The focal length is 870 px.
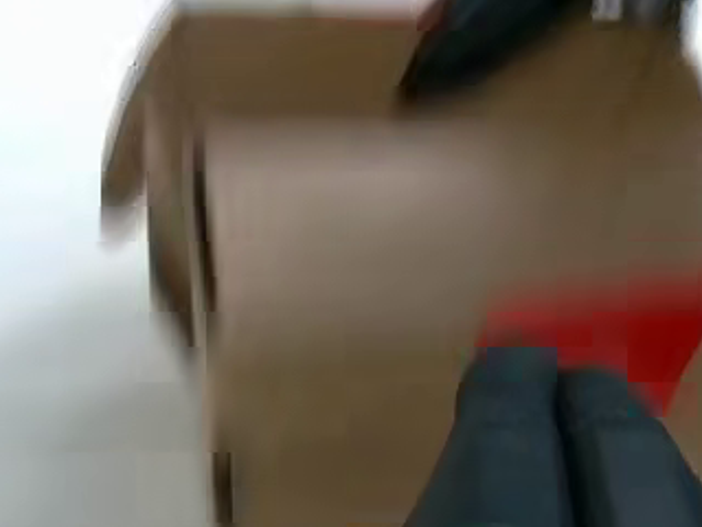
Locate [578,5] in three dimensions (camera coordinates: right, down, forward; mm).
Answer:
(63, -71, 239)

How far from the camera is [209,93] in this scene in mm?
236

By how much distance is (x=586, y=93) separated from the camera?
24.8 cm

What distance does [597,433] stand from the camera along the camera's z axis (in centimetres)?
7.3

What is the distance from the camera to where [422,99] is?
0.793 feet

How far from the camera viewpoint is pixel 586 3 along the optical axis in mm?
239

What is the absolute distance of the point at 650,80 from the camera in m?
0.244

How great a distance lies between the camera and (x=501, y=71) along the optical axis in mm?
247

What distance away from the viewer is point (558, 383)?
89mm

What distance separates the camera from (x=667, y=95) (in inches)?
9.64
